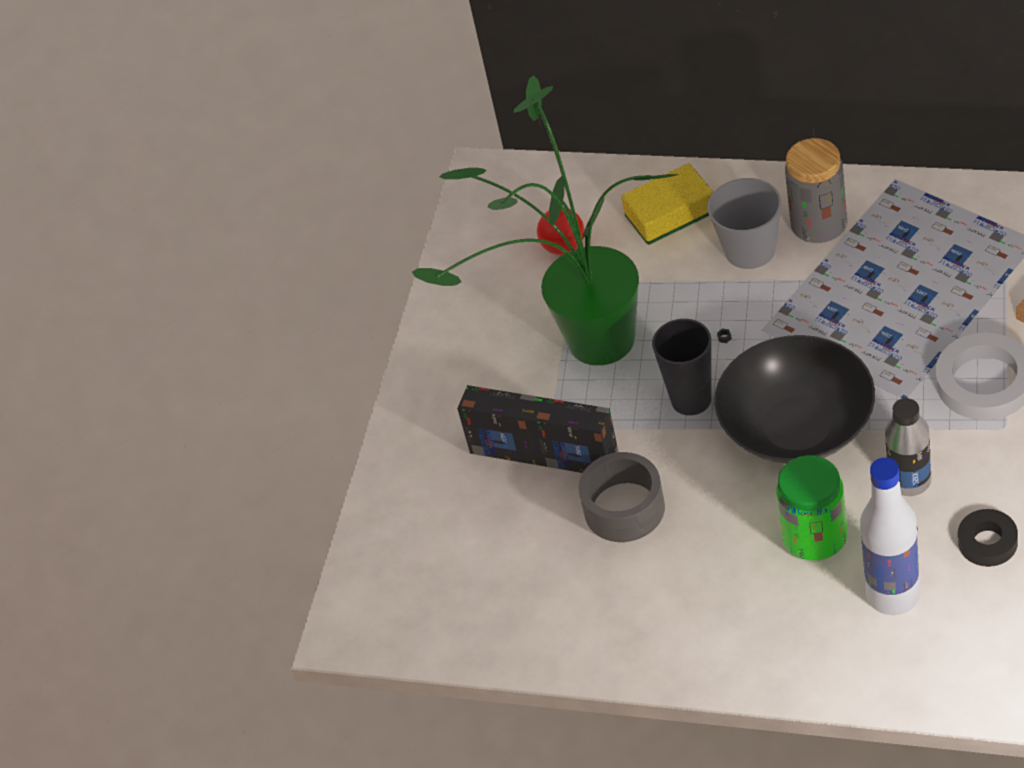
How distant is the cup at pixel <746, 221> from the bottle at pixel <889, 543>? approximately 2.1ft
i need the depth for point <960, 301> approximately 9.8ft
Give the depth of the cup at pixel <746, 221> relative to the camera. approximately 10.1ft
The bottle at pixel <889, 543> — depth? approximately 8.5ft
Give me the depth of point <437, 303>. approximately 10.2ft
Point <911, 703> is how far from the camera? approximately 8.6ft
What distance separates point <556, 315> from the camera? approximately 9.6ft
